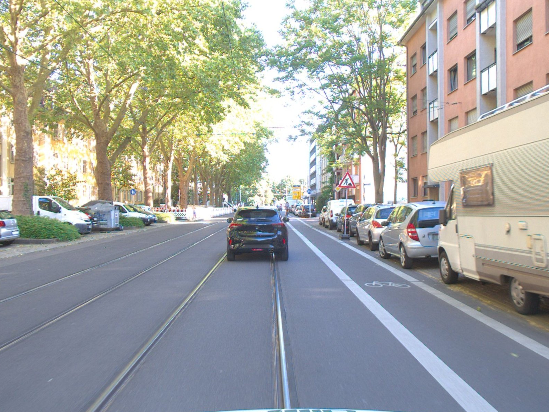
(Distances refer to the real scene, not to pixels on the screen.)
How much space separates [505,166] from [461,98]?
2418cm

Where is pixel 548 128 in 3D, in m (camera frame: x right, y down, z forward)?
(3.43, -0.92, 6.92)

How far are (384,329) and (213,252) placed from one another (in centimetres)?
1146

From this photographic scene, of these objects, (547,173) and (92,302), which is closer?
(547,173)

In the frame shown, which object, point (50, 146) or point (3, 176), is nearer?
point (3, 176)

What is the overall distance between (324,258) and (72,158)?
5331cm

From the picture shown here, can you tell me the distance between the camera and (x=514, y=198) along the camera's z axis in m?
7.97

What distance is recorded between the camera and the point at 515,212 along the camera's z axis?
7881mm

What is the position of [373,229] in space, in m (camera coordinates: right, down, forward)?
(3.41, 0.76, 19.20)

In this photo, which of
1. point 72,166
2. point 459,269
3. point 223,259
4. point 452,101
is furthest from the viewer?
point 72,166

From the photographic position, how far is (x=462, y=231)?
10.1 m

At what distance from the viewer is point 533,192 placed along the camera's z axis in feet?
24.3

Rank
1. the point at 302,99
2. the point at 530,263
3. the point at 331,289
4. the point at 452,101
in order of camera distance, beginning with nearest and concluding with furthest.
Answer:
the point at 530,263 < the point at 331,289 < the point at 452,101 < the point at 302,99

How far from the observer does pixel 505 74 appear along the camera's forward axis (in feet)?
82.0

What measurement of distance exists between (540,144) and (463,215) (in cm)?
297

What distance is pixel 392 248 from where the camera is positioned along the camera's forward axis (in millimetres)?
15675

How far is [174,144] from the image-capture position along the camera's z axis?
59.5 metres

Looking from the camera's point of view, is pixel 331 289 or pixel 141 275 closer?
pixel 331 289

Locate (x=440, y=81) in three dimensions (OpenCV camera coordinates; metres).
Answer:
(10.14, -7.27, 33.79)

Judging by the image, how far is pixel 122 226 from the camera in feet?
115

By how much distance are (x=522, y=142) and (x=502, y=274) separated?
2825mm

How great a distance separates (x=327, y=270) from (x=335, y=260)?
2.36 meters

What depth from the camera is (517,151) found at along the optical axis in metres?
7.76
